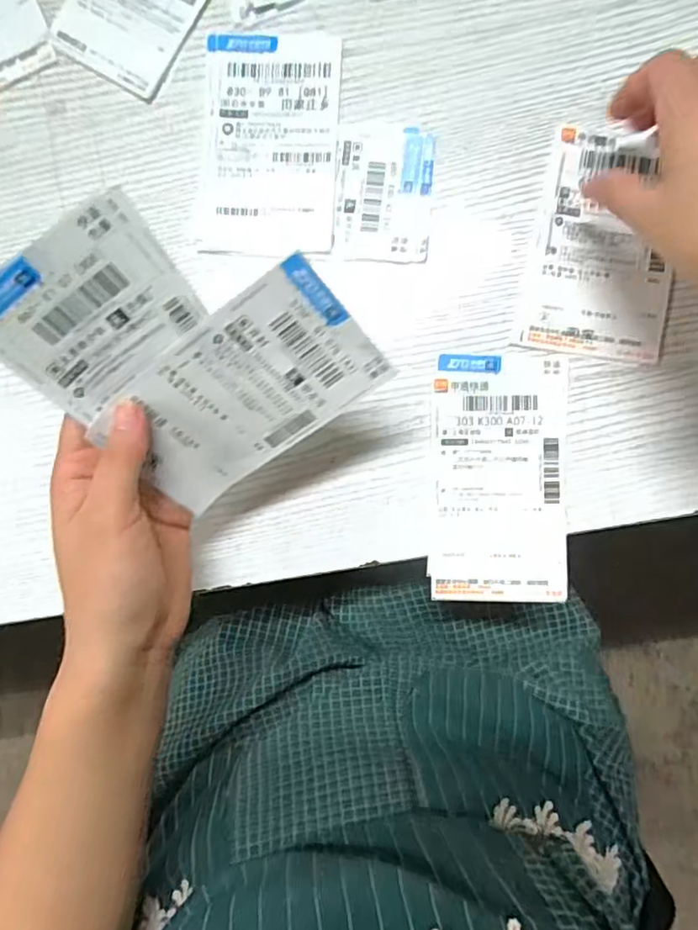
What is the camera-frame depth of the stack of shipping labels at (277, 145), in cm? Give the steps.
Edge pixels: (275, 35), (262, 256)
True size across the view ~ 13.2 cm
Apparent size = sqrt((275 - 262)**2 + (256 - 35)**2) = 221 px
Focal length ~ 590 px
Depth = focal length * true size / apparent size = 590 * 13.2 / 221 = 35.2 cm
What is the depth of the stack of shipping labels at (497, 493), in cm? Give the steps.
Edge pixels: (498, 354), (497, 602)
True size across the view ~ 14.3 cm
Apparent size = sqrt((498 - 497)**2 + (602 - 354)**2) = 248 px
Depth = focal length * true size / apparent size = 590 * 14.3 / 248 = 34.0 cm
